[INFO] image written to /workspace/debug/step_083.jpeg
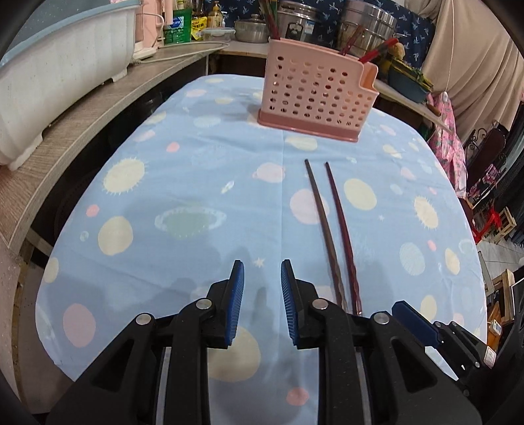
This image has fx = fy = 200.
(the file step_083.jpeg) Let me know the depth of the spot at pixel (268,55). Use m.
0.224 metres
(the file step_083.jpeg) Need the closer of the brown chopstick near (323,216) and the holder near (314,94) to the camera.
the brown chopstick
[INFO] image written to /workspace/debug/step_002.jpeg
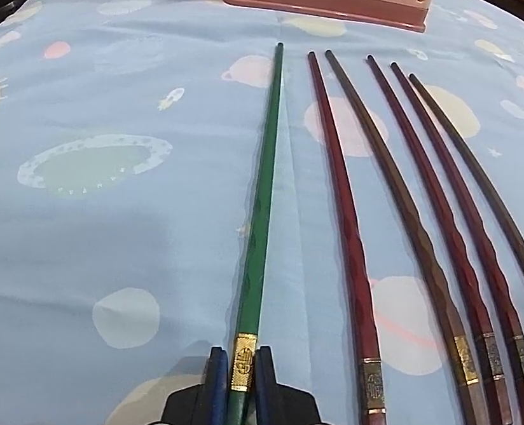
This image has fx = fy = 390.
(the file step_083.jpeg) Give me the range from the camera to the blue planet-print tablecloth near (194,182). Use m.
0.227 metres
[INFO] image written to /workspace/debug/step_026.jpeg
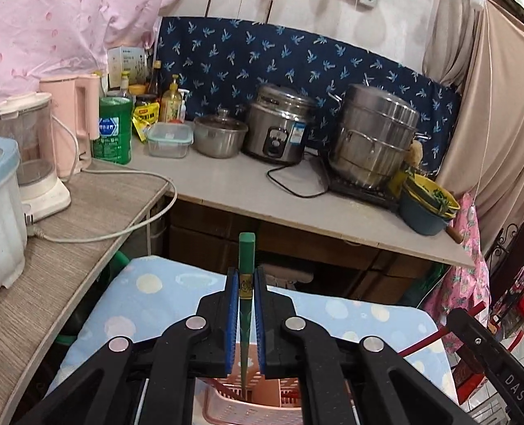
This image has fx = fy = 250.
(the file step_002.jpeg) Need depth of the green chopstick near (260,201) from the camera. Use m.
0.166 metres
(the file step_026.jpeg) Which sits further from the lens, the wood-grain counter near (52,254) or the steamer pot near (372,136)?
the steamer pot
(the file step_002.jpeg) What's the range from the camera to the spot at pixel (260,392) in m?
0.092 metres
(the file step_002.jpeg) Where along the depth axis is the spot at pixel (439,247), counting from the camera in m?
0.164 metres
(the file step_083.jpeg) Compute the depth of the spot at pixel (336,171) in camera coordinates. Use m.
0.268 metres
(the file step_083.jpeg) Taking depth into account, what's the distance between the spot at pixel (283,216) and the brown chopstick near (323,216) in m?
0.045 metres
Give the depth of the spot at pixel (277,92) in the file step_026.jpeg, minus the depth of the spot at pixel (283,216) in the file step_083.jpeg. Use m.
0.552 metres
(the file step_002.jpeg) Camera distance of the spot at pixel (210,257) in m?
0.148 metres
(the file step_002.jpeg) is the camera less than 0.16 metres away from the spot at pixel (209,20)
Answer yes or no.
no
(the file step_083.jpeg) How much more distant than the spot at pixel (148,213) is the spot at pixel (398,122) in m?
0.259 metres
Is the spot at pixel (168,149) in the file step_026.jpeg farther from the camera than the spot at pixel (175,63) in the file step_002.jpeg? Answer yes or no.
yes
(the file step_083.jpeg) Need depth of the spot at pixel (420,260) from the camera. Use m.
0.202 metres
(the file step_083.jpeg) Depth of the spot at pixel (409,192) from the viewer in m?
0.272 metres
